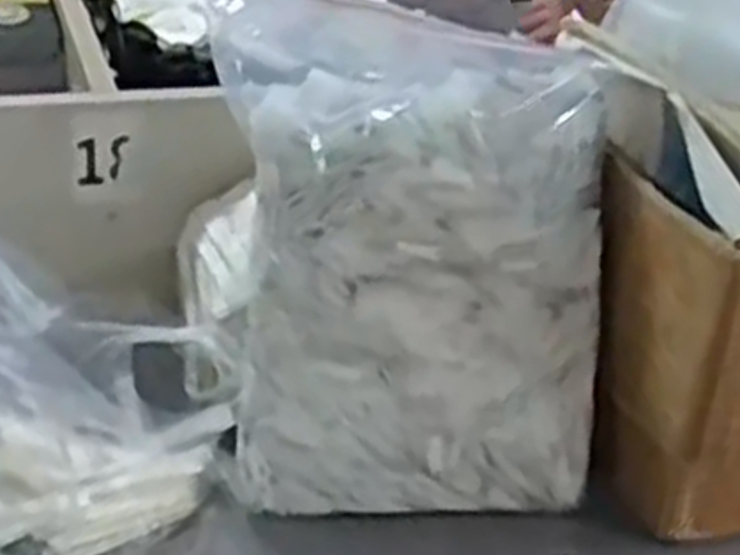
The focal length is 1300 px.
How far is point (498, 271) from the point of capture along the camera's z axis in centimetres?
81.2

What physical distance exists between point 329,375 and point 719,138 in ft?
0.903

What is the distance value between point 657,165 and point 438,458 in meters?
0.243

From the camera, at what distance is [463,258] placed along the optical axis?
0.805m

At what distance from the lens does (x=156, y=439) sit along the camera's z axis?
2.705 ft

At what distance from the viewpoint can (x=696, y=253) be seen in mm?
770

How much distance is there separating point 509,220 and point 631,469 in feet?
0.630

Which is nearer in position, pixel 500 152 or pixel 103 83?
pixel 500 152

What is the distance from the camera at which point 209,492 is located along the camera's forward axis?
0.845 meters

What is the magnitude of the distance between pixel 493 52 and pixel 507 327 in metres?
0.181

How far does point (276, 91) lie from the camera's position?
2.676 ft

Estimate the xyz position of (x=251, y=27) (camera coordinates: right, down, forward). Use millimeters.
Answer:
(-74, -157, 813)

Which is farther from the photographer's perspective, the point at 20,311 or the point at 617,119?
the point at 617,119

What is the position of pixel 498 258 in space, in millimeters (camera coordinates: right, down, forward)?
(81, -12, 811)

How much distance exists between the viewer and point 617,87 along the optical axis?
86.4 cm

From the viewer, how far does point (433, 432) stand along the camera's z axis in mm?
831

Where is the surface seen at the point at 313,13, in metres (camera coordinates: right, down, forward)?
(-0.036, -0.167, 0.817)

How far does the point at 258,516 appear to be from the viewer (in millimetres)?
840

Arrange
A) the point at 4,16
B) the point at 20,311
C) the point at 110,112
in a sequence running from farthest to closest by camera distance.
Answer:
the point at 4,16, the point at 110,112, the point at 20,311

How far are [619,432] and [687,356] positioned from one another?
0.096m

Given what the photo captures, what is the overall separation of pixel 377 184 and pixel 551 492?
0.766 ft

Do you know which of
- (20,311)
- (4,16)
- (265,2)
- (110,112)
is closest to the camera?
(20,311)

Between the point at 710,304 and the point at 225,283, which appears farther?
the point at 225,283
